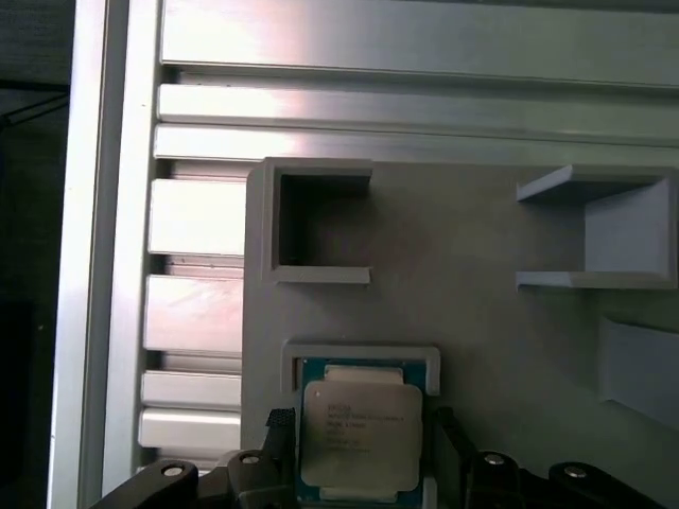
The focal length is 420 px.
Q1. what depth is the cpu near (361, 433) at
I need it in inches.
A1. 5.9 in, roughly.

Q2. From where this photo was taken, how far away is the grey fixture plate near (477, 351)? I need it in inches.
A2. Its depth is about 6.5 in.

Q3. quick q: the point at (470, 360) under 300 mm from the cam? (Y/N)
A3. Y

